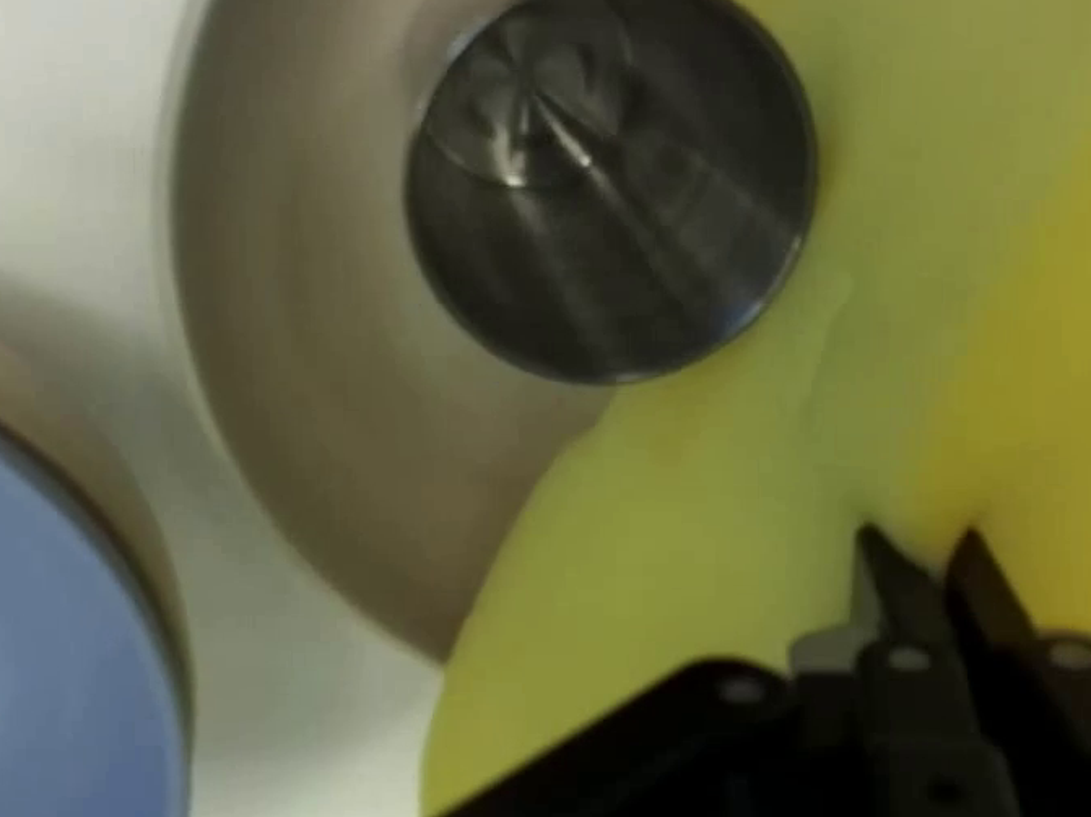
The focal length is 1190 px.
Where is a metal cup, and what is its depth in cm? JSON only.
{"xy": [610, 166], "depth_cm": 17.6}
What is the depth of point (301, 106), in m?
0.223
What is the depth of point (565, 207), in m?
0.176
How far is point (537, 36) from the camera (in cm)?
16.5
